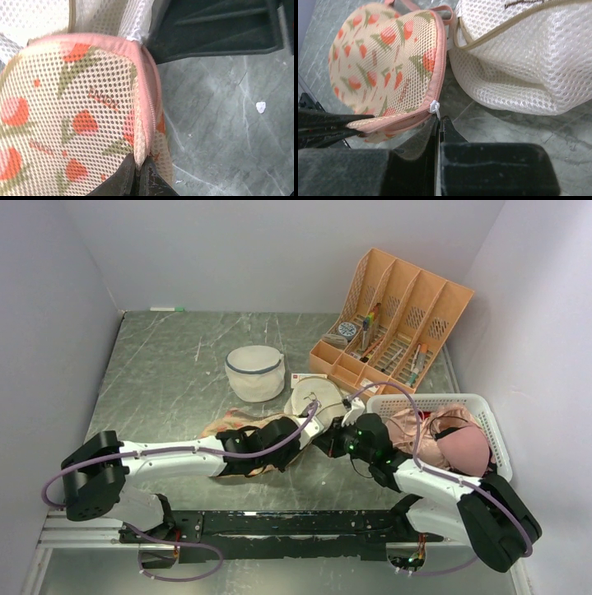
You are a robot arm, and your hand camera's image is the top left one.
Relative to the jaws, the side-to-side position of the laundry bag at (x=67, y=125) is 5.4 centimetres to the left.
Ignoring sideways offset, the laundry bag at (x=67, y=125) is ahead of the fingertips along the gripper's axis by 2.9 centimetres.
